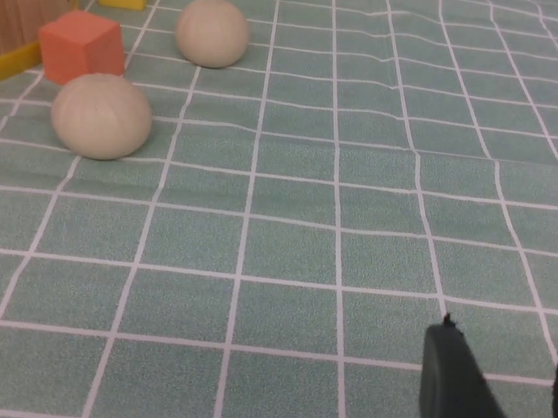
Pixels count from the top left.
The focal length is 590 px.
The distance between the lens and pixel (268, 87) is 41.3 centimetres.
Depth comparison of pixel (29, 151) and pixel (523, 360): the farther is pixel (29, 151).
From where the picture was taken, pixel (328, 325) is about 26.4 centimetres away.
